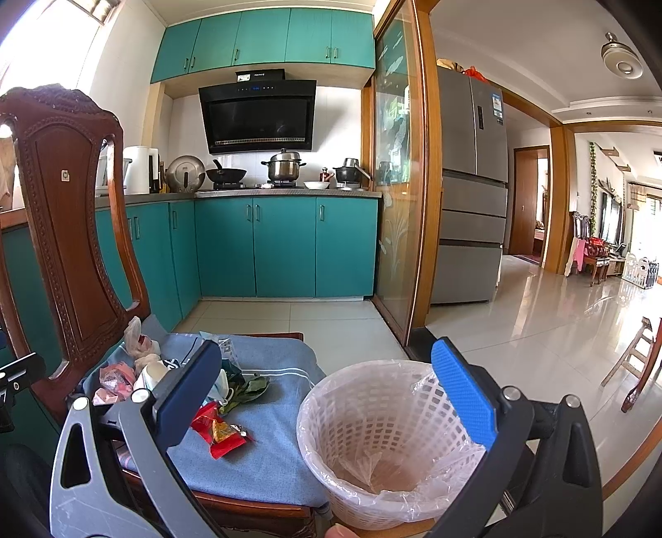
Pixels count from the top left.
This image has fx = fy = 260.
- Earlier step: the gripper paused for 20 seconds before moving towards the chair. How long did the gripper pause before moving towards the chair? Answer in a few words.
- 20 seconds
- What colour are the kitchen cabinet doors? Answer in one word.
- Teal
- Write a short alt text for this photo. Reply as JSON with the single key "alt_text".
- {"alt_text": "A gripper's view of a home kitchen, with rubbish on a cushioned wooden chair beside a lined waste basket"}
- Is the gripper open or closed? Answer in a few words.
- It is open
- Does the camera see the spot at (219, 431) from a shorter distance than the surface at (501, 282)?
- yes
